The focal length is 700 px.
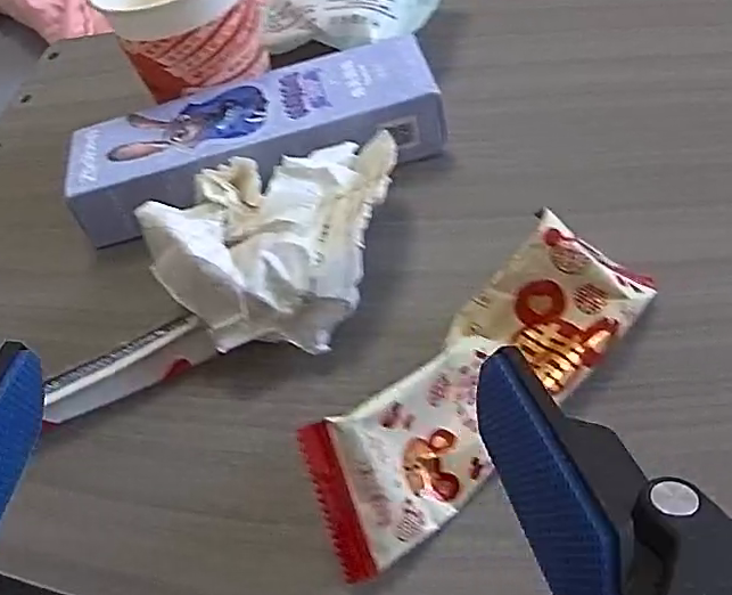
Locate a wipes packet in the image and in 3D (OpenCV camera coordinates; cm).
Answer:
[353, 2], at (-0.4, -13.2, 29.7)

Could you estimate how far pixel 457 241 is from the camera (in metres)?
0.250

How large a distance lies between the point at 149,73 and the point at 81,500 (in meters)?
0.173

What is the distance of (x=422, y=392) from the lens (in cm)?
18.6

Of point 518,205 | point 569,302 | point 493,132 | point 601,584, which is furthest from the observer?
point 493,132

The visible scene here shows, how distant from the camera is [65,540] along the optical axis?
20.1 centimetres

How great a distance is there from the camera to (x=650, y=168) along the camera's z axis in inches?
10.00

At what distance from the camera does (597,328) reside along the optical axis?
0.201 metres

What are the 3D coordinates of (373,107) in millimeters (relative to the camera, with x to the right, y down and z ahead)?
(4, -70, 253)

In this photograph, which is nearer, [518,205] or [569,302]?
[569,302]

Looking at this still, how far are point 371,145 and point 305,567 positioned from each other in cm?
14.7

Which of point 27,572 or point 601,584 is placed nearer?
point 601,584

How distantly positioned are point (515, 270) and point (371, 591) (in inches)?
4.00

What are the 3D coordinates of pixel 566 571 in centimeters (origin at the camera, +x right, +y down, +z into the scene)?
(2.7, 3.7, 8.5)

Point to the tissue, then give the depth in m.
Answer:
(273, 242), 0.216 m

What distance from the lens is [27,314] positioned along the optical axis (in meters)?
0.262

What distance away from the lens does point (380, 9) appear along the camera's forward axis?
0.295m

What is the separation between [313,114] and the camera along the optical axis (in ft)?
0.842

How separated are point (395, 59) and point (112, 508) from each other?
198 mm

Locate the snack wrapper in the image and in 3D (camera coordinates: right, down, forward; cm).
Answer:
(432, 440), at (1.9, 4.0, 19.4)
